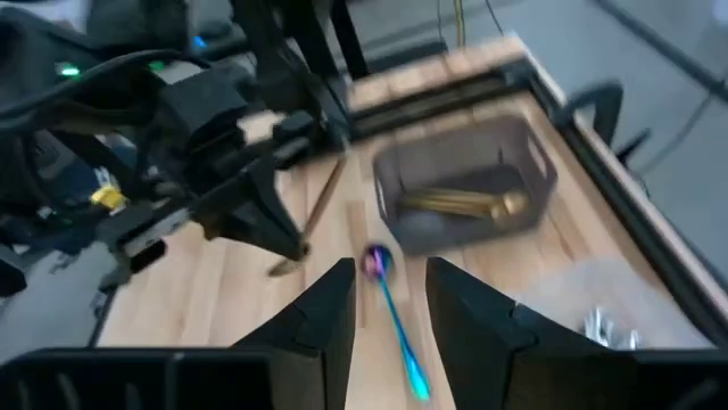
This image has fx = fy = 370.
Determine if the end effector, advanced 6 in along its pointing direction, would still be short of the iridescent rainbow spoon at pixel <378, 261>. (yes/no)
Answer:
Yes
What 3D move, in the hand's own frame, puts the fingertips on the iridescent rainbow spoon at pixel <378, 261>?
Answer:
Right: 0.4 in / down: 6.9 in / forward: 12.8 in
